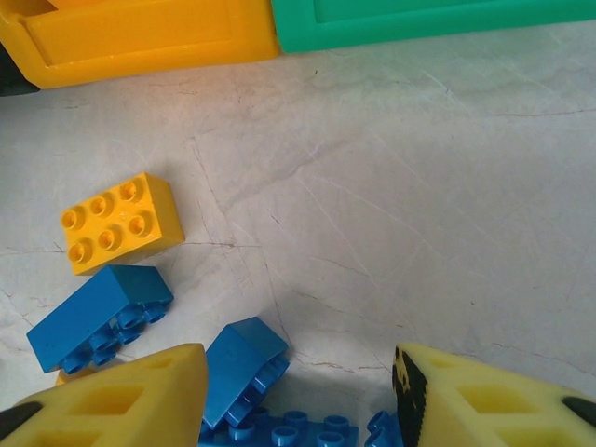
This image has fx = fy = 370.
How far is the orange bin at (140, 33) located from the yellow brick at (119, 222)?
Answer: roughly 7.9 centimeters
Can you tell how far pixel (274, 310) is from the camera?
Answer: roughly 15.9 centimeters
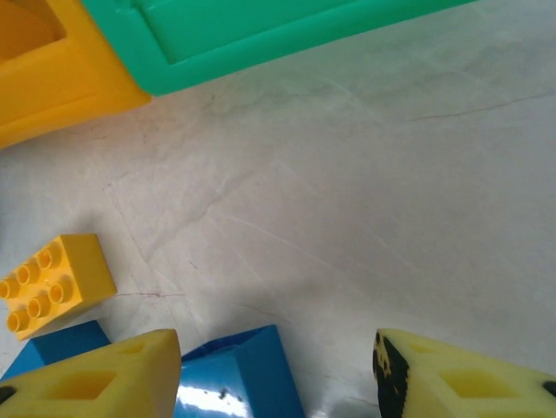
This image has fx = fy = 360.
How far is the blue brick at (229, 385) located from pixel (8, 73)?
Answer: roughly 13.5 centimeters
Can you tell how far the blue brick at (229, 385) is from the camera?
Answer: roughly 10.7 centimeters
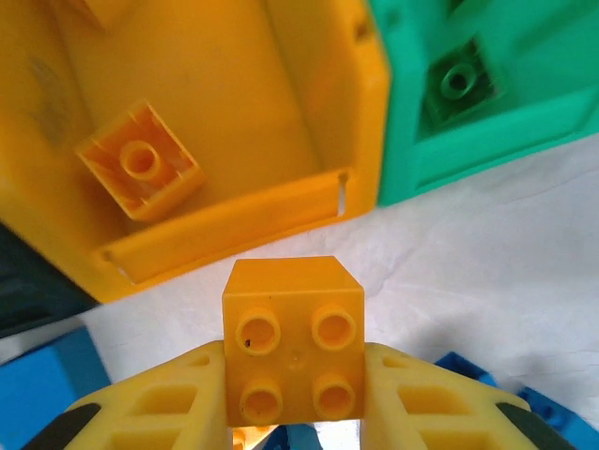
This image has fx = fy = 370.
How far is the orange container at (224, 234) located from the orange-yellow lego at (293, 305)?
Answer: roughly 6.8 centimeters
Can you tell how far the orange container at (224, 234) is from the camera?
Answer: roughly 14.3 centimeters
